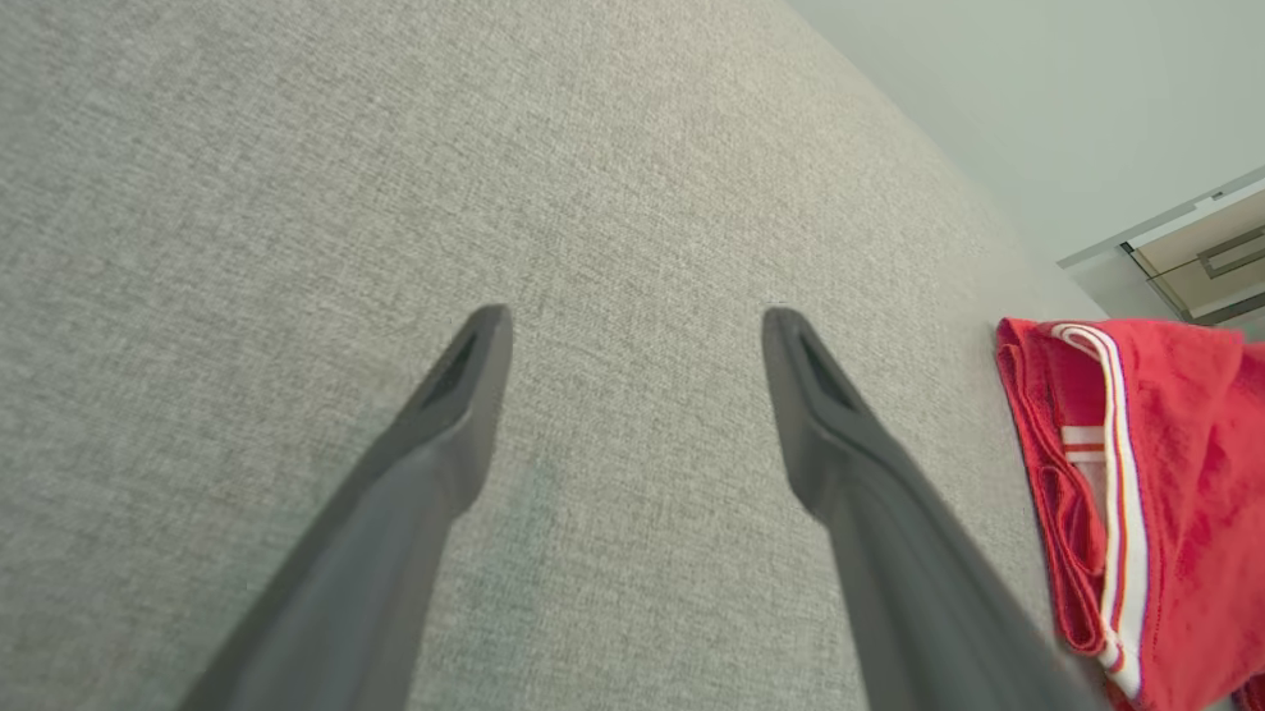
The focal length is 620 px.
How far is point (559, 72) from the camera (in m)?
0.185
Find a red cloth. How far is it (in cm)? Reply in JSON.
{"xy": [1243, 554], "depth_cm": 25.0}
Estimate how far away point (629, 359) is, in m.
0.159
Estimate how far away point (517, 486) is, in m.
0.132
